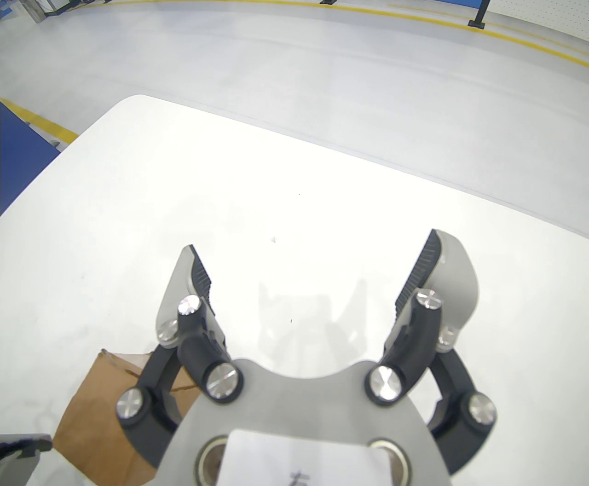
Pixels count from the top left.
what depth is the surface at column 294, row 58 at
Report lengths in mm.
1778 mm
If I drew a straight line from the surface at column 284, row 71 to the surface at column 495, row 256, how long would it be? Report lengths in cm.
194.5 cm
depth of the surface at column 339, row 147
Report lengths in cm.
128.0 cm
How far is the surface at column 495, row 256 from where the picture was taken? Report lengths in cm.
27.3 cm
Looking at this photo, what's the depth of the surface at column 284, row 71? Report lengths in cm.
169.8 cm
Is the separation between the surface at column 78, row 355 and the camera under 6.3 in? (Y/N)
N
